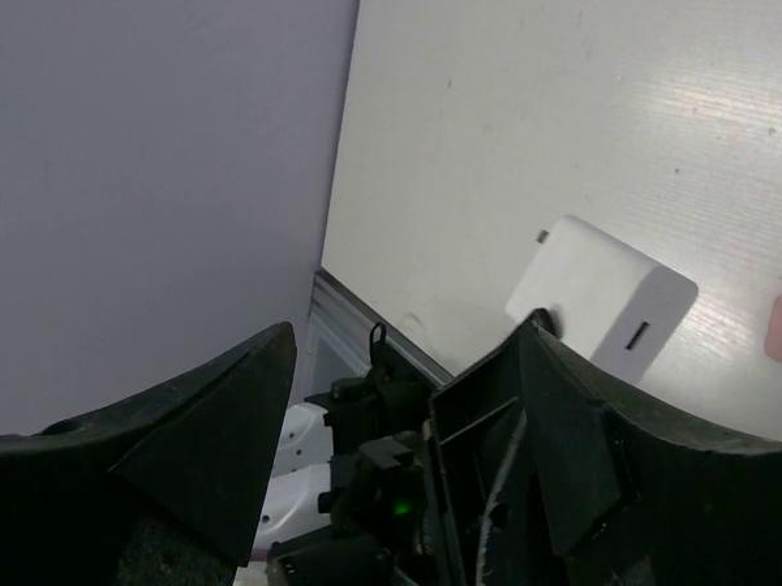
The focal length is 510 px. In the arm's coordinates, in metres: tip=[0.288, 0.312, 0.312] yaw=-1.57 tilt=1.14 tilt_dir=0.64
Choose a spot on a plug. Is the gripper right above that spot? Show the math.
Plug: pixel (617, 302)
Where the gripper would land: (574, 311)
Error right in the image ≈ 0.019 m
Error up in the image ≈ 0.005 m
Image right, in the arm's axes = (cos(yaw), sin(yaw)) = (cos(-1.57), sin(-1.57)) = (0.001, -1.000)
Image up, in the arm's axes = (-sin(yaw), cos(yaw)) = (1.000, 0.001)
Move = error right × image right + error up × image up = 0.019 × (0.001, -1.000) + 0.005 × (1.000, 0.001) = (0.005, -0.019) m
Goal = tip + move = (0.288, 0.312) + (0.005, -0.019) = (0.293, 0.293) m
Distance to move = √(0.005² + (-0.019)²) = 0.01965 m
Lined up (within 0.02 m)? 0.01965 < 0.02, so yes
